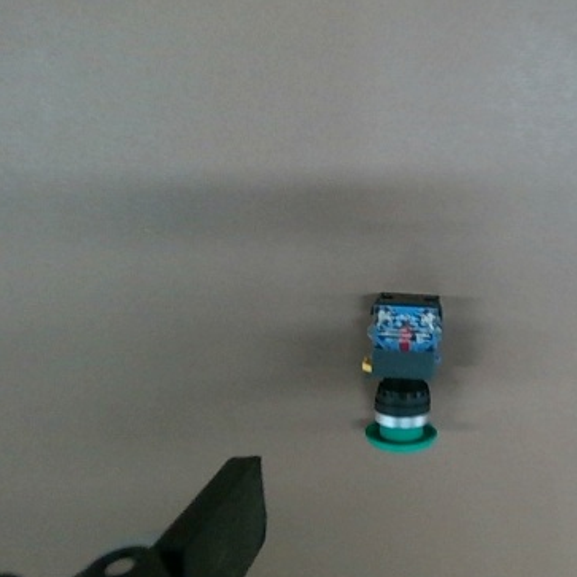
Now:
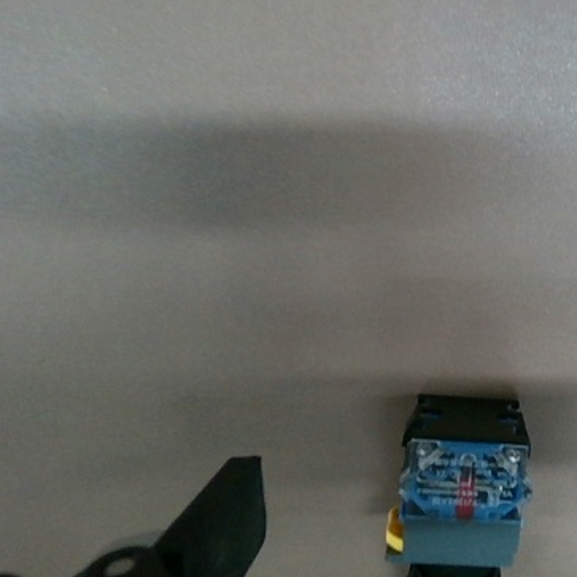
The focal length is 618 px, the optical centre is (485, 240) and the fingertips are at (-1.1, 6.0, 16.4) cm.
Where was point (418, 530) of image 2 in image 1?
[380, 358]
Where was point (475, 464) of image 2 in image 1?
[409, 318]
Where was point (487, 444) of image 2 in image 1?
[415, 307]
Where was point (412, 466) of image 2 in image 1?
[375, 321]
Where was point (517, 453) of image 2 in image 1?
[433, 313]
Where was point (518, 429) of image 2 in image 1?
[435, 303]
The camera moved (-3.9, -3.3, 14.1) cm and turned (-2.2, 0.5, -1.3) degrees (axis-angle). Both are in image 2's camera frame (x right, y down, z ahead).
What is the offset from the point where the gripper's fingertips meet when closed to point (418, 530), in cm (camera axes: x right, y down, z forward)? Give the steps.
In image 1: (380, 358)
Lens distortion: small
With the camera's turn undone = (380, 358) rotated by (2.2, -0.5, 1.3) degrees = (373, 331)
Shift in y = 331 − 530 = -199 px
Pixels from centre = 331 − 240 = 91 px
Depth = (focal length × move down − pixels from centre × move ahead) ÷ shift = (618 × (-3.3) − 91 × 14.1) ÷ (-199) = (-2039.4 − 1283.1) ÷ (-199) = -3322.5 ÷ (-199) = 16.7 cm
Right of the camera = (x − centre x) × depth ÷ focal length = (418 − 485) × 16.7 ÷ 618 = -1.8 cm
Down from the camera = (y − centre y) × depth ÷ focal length = (530 − 240) × 16.7 ÷ 618 = 7.8 cm
From the fingertips = (right, down, depth) − fingertips = (-1.8, 7.8, 16.7) − (-1.1, 6.0, 16.4) = (-0.7, 1.8, 0.3) cm
If I closed now, would that point be between the fingertips? no
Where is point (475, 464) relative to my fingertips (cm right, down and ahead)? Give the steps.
In image 1: (409, 318)
Lens distortion: small
With the camera's turn undone = (409, 318) rotated by (2.2, -0.5, 1.3) degrees = (402, 292)
Shift in y = 292 − 464 = -172 px
Pixels from centre = 292 − 240 = 52 px
Depth = (focal length × move down − pixels from centre × move ahead) ÷ shift = (618 × (-3.3) − 52 × 14.1) ÷ (-172) = (-2039.4 − 733.2) ÷ (-172) = -2772.6 ÷ (-172) = 16.1 cm
Right of the camera = (x − centre x) × depth ÷ focal length = (475 − 485) × 16.1 ÷ 618 = -0.3 cm
Down from the camera = (y − centre y) × depth ÷ focal length = (464 − 240) × 16.1 ÷ 618 = 5.8 cm
From the fingertips = (right, down, depth) − fingertips = (-0.3, 5.8, 16.1) − (-1.1, 6.0, 16.4) = (0.8, -0.2, -0.3) cm
If I closed now, would that point be between the fingertips? yes
